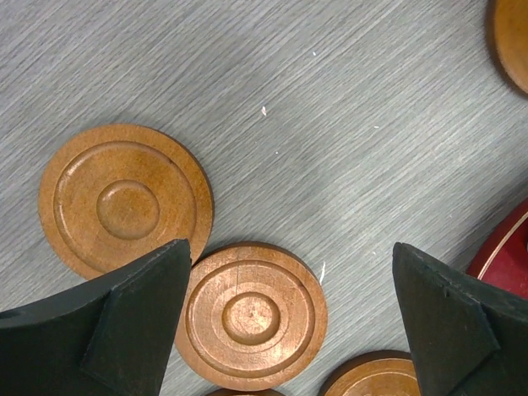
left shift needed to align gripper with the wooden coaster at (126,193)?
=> Yes
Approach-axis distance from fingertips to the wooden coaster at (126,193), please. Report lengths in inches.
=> Around 2.9 in to go.
